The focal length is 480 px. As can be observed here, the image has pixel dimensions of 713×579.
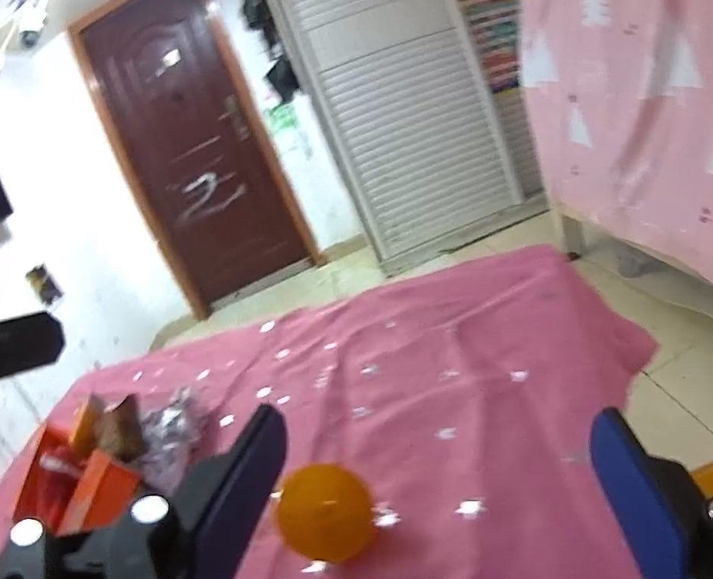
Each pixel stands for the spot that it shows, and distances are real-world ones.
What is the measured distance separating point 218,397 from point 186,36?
2.693 metres

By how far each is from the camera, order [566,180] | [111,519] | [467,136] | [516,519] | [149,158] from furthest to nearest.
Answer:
[149,158] > [467,136] > [566,180] > [111,519] > [516,519]

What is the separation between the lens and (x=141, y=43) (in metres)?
2.333

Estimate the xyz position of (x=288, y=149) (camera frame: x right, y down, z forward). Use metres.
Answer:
(-0.401, -0.785, 2.608)

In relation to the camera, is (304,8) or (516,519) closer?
(516,519)

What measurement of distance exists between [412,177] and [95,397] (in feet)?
6.579

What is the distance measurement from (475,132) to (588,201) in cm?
85.8

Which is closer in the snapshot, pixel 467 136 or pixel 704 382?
pixel 704 382

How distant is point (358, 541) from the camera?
17.1 centimetres

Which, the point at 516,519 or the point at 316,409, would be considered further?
the point at 316,409

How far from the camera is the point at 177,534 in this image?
7.1cm

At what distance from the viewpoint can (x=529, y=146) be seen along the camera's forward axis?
85.94 inches

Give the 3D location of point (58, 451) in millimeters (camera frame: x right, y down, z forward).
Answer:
(-211, 107, 267)

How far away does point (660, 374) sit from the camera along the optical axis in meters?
1.066

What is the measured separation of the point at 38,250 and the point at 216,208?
3.726 feet

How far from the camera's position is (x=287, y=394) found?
0.315 meters

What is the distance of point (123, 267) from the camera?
2.764 metres

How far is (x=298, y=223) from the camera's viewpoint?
279.0 centimetres

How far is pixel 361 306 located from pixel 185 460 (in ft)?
0.593

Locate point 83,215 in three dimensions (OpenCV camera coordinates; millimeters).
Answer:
(-1644, -433, 2471)

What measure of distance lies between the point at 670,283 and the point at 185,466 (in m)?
1.474

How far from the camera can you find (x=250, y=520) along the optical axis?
86 mm

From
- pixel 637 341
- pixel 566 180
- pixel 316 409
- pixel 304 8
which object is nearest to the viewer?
pixel 316 409
